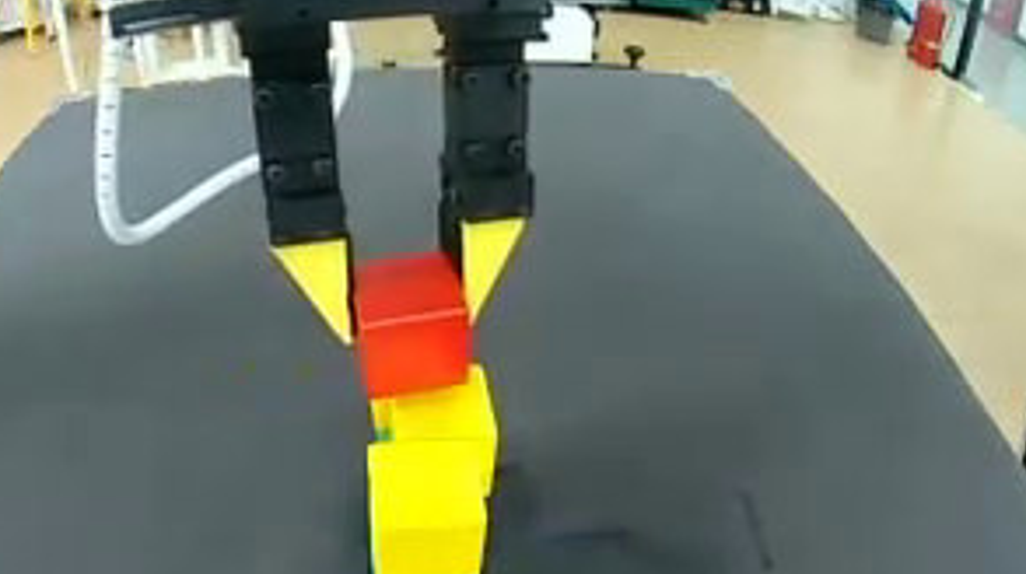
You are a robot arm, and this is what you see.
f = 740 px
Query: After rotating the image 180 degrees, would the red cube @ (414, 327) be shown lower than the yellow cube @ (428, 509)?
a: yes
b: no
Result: a
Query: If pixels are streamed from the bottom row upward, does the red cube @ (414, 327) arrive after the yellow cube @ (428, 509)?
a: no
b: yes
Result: b
